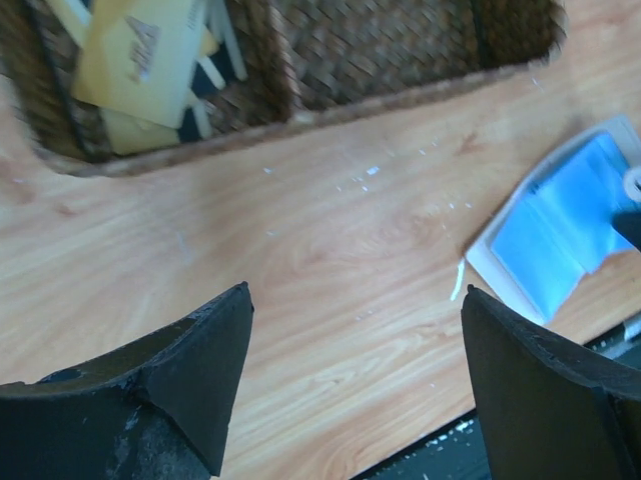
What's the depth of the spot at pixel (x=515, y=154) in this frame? 31.4 cm
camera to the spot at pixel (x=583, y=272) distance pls 33.9 cm
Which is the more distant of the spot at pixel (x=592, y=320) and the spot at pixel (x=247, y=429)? the spot at pixel (x=592, y=320)
